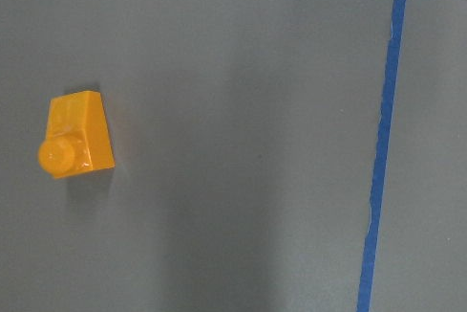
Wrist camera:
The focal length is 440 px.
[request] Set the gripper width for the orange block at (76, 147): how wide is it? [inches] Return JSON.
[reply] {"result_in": 1.9}
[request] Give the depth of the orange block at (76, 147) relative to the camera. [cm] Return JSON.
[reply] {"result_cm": 31.7}
